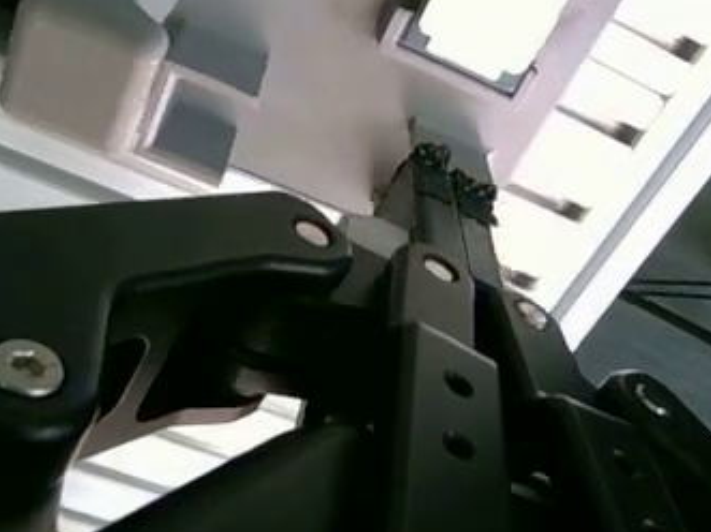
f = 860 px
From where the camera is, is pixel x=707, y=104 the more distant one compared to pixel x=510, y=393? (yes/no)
Yes
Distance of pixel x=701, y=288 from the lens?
133.5 centimeters
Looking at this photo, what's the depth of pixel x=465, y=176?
16.5 centimeters
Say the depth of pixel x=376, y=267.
12.3 centimeters
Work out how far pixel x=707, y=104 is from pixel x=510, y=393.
26.9 centimeters
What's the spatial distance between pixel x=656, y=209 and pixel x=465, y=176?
22.4 centimeters
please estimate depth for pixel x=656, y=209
36.2 centimeters
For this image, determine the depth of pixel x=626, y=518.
8.3 centimeters
